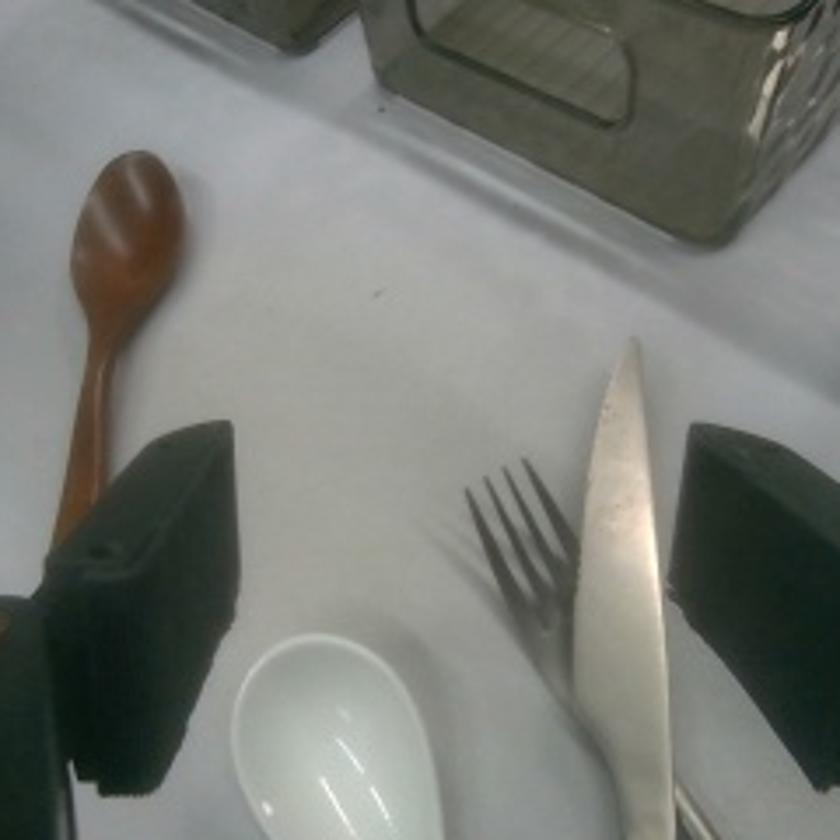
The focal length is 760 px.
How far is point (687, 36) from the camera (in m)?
0.177
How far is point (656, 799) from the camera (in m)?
0.159
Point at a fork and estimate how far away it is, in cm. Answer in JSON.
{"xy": [523, 540], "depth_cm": 19.7}
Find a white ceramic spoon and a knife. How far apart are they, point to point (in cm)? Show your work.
White ceramic spoon: pixel (337, 743), depth ≈ 16.8 cm
Knife: pixel (624, 579), depth ≈ 17.7 cm
Difference across the image ≈ 7.5 cm
Depth difference = 17.7 − 16.8 = 0.9 cm
Straight-line distance = √(difference across the image² + depth difference²) = √(7.5² + 0.9²) = 7.6 cm
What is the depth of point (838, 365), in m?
0.205
